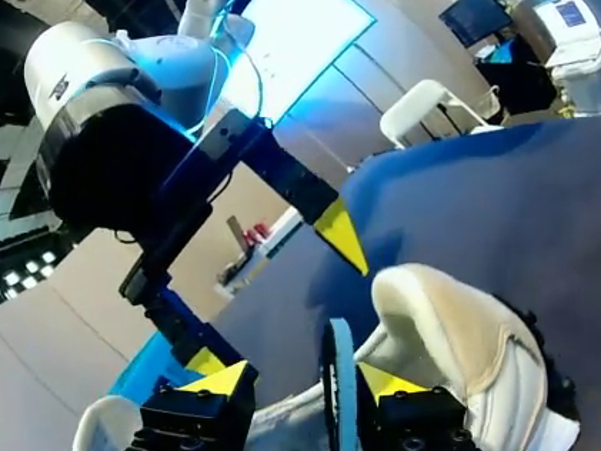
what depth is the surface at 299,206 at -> It's 0.15 metres away.
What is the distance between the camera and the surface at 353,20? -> Depth: 1.36 metres.
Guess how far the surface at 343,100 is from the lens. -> Approximately 2.01 metres.
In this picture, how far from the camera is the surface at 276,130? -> Estimated at 2.09 metres.
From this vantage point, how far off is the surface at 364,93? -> 1.99 metres, roughly.
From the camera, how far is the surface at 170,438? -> Around 0.06 metres.
